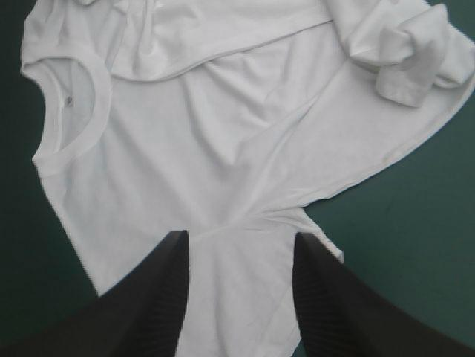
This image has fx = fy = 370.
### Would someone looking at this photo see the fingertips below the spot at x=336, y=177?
yes

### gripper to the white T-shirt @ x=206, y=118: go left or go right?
left

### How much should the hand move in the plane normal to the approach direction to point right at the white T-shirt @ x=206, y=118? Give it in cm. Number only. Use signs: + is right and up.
[-3.6, -2.9]

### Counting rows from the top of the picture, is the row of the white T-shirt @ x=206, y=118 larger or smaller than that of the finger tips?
smaller

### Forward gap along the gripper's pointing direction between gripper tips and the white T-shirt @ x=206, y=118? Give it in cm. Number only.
30.3

